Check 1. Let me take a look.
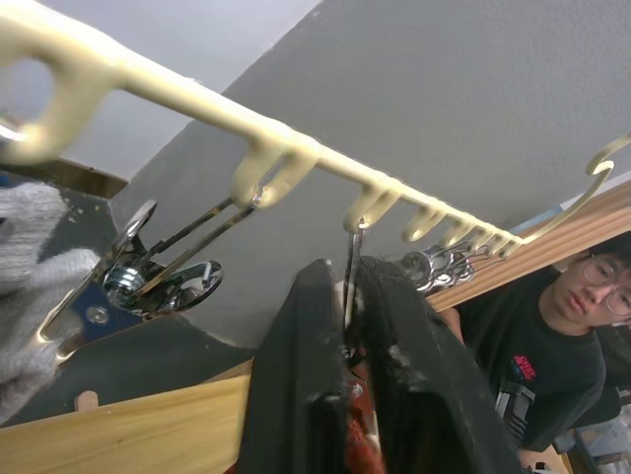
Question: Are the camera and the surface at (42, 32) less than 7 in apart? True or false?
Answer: True

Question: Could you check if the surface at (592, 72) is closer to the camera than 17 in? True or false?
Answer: False

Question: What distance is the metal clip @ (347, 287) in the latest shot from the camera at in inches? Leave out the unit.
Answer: 3.5

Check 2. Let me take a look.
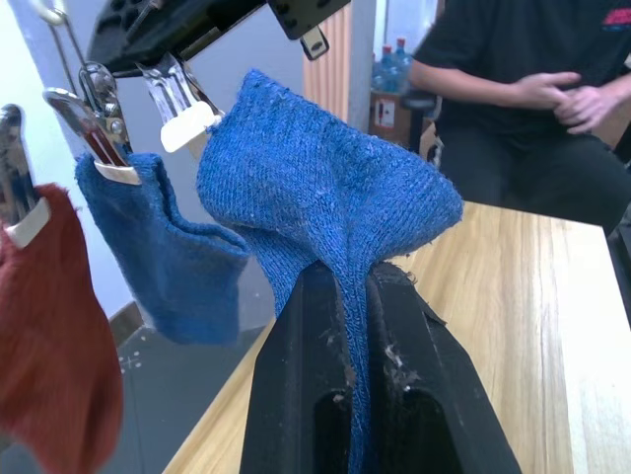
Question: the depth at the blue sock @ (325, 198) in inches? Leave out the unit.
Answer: 3.7

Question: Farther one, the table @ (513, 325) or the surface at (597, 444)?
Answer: table @ (513, 325)

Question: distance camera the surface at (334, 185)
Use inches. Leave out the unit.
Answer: 3.9

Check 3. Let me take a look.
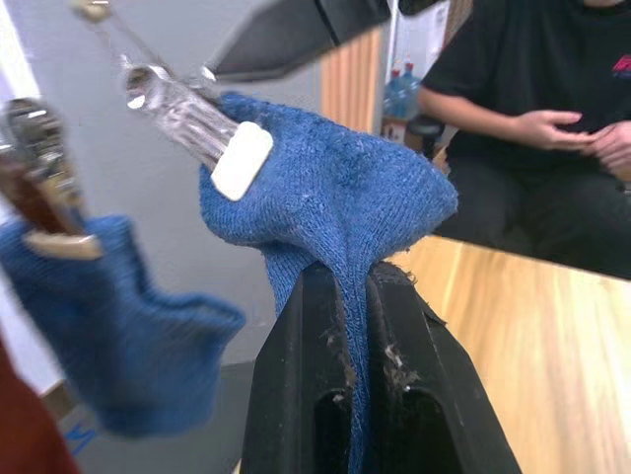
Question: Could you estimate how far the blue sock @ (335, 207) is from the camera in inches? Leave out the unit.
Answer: 3.9

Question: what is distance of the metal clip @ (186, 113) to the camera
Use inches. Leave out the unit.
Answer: 4.7

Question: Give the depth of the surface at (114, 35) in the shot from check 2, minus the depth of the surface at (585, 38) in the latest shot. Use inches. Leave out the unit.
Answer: -26.5

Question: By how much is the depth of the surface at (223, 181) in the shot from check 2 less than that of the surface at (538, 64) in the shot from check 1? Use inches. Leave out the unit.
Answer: 23.3

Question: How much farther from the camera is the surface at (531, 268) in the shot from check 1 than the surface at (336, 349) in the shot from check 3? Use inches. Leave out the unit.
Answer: 15.2

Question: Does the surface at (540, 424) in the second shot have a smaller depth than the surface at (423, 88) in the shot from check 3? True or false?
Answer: True

